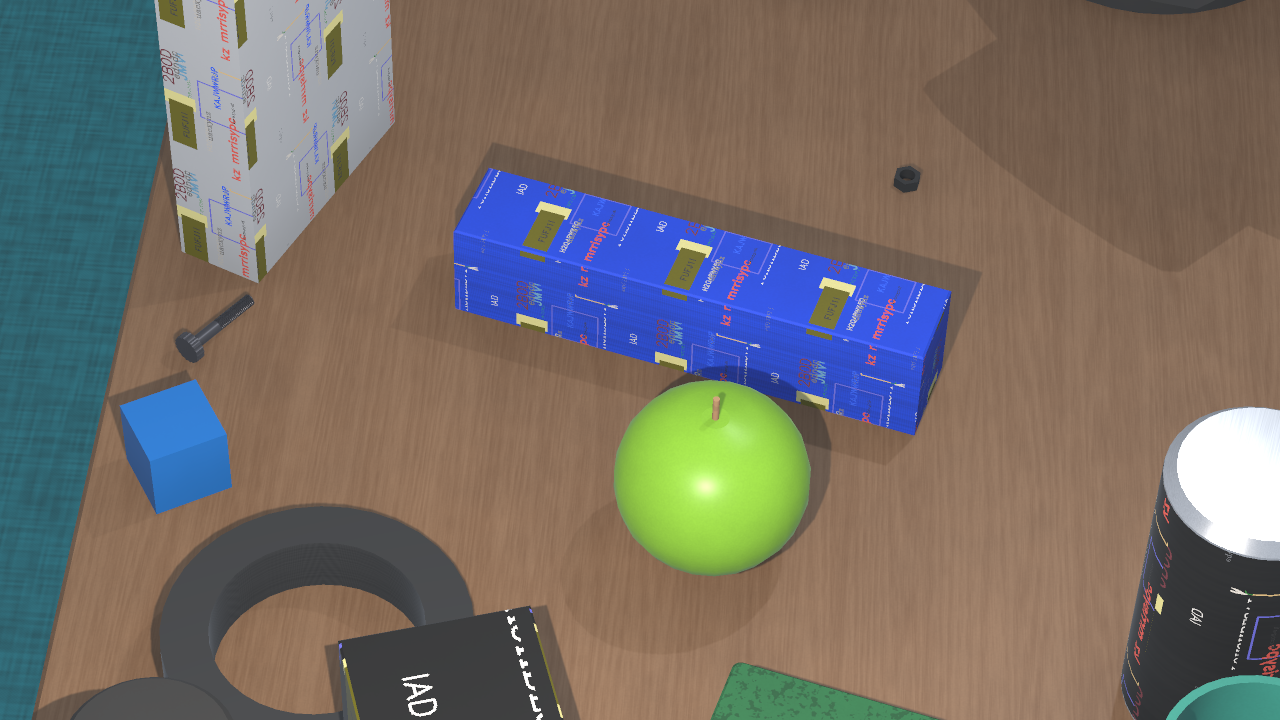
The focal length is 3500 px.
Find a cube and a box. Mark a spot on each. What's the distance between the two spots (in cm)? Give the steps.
Cube: pixel (176, 446), depth ≈ 127.4 cm
Box: pixel (701, 300), depth ≈ 131.1 cm
Gap in the image plane ≈ 19.9 cm
Depth gap = 131.1 - 127.4 = 3.7 cm
Total distance = √(gap in the image plane² + depth gap²) = √(19.9² + 3.7²) = 20.2 cm
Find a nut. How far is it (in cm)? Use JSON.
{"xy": [906, 174], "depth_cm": 141.7}
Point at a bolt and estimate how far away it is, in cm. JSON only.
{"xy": [195, 343], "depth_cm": 133.5}
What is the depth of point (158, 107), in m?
2.63
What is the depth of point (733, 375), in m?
1.33
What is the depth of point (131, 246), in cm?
253.3
